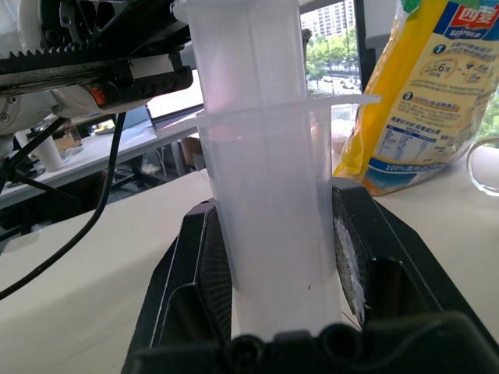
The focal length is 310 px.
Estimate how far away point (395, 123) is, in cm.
33.2
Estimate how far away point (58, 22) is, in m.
0.108
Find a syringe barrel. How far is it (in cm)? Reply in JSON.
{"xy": [265, 195], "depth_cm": 7.9}
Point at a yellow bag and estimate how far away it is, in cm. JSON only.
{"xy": [421, 93], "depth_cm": 30.8}
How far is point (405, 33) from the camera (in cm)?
28.6
